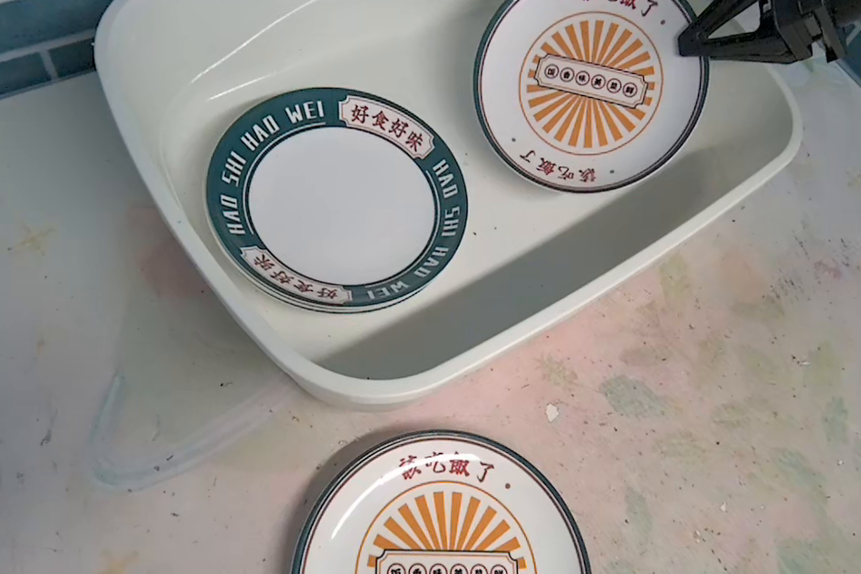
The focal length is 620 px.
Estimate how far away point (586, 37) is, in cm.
48.2
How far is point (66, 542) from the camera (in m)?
0.34
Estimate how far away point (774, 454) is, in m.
0.46
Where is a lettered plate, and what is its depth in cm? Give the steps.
Location: (589, 92)
Edge pixels: (477, 108), (677, 50)
Size in the image = sqrt((677 - 477)^2 + (108 - 50)^2) = 208 px
Real size ≈ 16.0 cm
Distance = focal length * real size / size in the image = 620 * 16.0 / 208 = 47.7 cm
